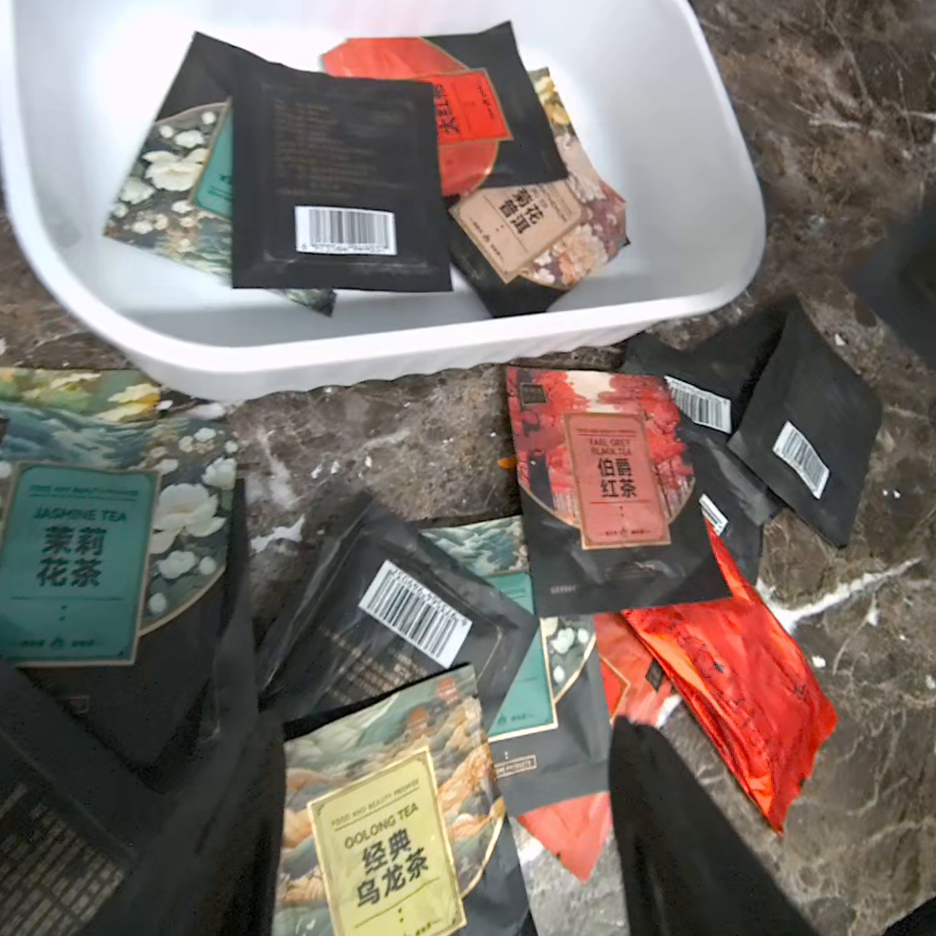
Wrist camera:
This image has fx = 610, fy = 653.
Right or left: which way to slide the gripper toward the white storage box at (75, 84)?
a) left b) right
a
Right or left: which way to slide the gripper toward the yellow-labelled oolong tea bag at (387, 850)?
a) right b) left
b
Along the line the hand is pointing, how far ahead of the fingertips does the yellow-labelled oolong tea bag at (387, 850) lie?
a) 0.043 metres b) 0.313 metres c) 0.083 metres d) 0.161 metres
a
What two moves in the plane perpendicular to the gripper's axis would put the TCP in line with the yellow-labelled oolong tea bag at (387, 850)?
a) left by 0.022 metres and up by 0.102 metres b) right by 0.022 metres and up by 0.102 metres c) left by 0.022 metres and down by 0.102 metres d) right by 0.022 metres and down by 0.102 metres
c
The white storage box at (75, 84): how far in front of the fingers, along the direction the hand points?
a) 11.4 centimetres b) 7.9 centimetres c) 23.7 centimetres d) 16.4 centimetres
d
